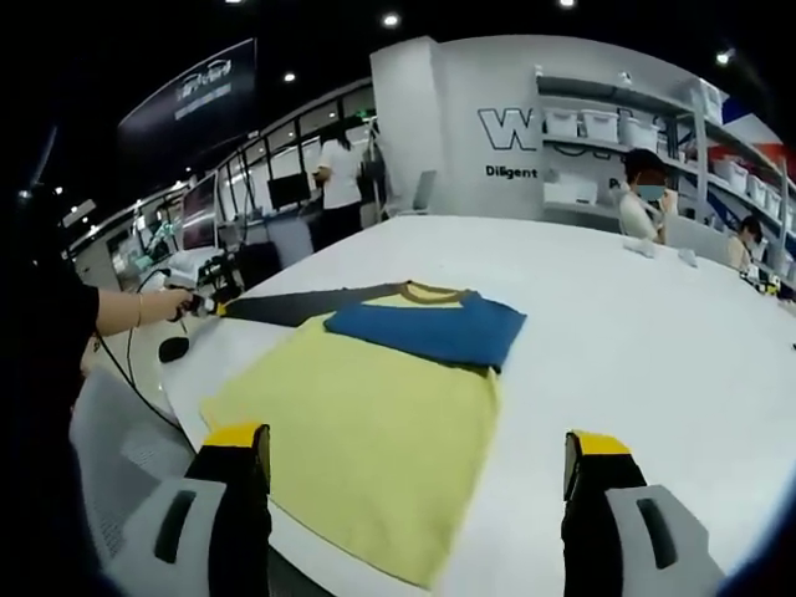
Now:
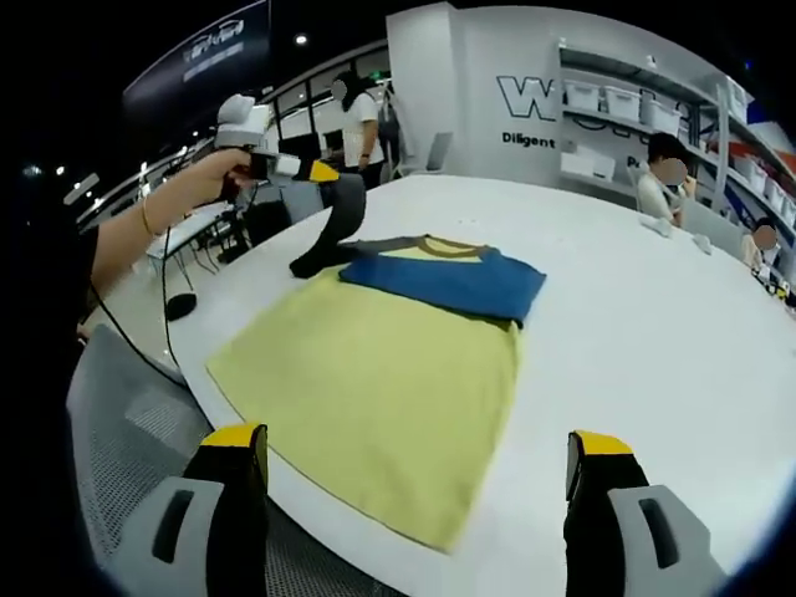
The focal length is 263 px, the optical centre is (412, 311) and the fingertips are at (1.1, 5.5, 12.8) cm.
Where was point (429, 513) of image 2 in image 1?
[412, 551]
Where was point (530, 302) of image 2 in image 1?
[508, 346]
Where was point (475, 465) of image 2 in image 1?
[455, 508]
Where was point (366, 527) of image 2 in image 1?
[352, 566]
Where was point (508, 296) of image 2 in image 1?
[486, 342]
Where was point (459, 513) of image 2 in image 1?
[440, 552]
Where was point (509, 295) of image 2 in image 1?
[487, 340]
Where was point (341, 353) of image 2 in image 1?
[326, 403]
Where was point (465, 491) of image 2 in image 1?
[445, 532]
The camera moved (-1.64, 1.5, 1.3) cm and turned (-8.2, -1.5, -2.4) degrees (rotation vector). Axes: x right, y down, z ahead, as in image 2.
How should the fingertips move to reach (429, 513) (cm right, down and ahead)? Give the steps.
In image 1: (412, 551)
Lens distortion: too large to triangulate
Depth by eye ≈ 15.2 cm
Right of the camera ≈ 1.3 cm
Down from the camera ≈ 14.9 cm
From the fingertips = (right, down, depth) - fingertips = (1.3, 14.9, 15.2) - (1.1, 5.5, 12.8) = (0.2, 9.4, 2.4) cm
Between the fingers? no
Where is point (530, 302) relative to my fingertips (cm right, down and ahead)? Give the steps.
In image 1: (508, 346)
Lens distortion: too large to triangulate
Depth by eye ≈ 31.6 cm
Right of the camera ≈ 15.3 cm
Down from the camera ≈ -1.1 cm
From the fingertips = (right, down, depth) - fingertips = (15.3, -1.1, 31.6) - (1.1, 5.5, 12.8) = (14.2, -6.6, 18.8) cm
Between the fingers? no
